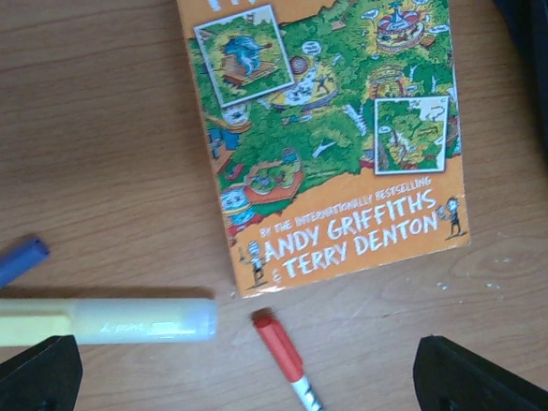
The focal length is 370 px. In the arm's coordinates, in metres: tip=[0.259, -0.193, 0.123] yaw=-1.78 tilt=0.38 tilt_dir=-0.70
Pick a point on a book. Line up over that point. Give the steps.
Book: pixel (323, 131)
Going straight down, the gripper lands at: (210, 269)
Gap right in the image ≈ 0.056 m
Gap up in the image ≈ 0.072 m
Image right, in the arm's axes = (cos(yaw), sin(yaw)) = (cos(-1.78), sin(-1.78)) = (-0.208, -0.978)
Image up, in the arm's axes = (-sin(yaw), cos(yaw)) = (0.978, -0.208)
Move = gap right × image right + gap up × image up = 0.056 × (-0.208, -0.978) + 0.072 × (0.978, -0.208) = (0.059, -0.070) m
Goal = tip + move = (0.259, -0.193) + (0.059, -0.070) = (0.318, -0.263) m
Distance to move = √(0.059² + (-0.070)²) = 0.092 m
Lined up already (within 0.02 m)? 0.092 ≥ 0.02, so no
